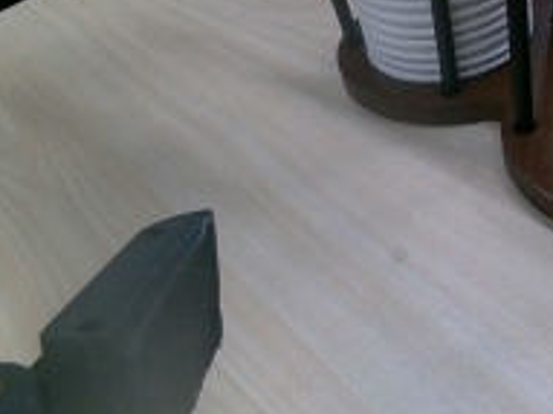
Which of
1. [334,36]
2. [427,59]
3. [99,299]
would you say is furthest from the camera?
[334,36]

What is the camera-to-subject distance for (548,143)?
0.204m

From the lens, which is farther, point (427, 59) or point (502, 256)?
point (427, 59)

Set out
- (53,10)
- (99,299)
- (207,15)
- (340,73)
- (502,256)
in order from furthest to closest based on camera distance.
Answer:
(53,10) > (207,15) > (340,73) > (502,256) > (99,299)

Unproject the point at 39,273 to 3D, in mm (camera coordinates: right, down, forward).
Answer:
(-89, 26, 257)

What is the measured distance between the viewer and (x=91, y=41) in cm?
40.4

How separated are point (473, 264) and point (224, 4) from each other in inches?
10.19

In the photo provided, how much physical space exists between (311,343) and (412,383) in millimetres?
35

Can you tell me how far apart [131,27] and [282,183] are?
206 millimetres

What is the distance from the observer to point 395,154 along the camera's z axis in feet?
0.790

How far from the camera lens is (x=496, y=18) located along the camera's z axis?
22.8 centimetres

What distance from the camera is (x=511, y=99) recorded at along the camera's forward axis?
22.7 cm

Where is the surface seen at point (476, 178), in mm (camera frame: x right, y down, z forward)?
(72, -10, 217)

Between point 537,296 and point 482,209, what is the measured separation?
1.60 inches

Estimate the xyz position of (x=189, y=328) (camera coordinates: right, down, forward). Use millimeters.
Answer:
(-11, 17, 88)

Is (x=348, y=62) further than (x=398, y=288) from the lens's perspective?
Yes

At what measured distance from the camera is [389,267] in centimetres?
20.1

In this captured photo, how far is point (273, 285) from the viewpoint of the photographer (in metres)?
0.212

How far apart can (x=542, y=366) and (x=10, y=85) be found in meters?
0.344

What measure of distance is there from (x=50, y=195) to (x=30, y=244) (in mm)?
30

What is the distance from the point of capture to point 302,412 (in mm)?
175

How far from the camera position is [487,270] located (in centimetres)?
18.8

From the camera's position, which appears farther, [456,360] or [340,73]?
[340,73]
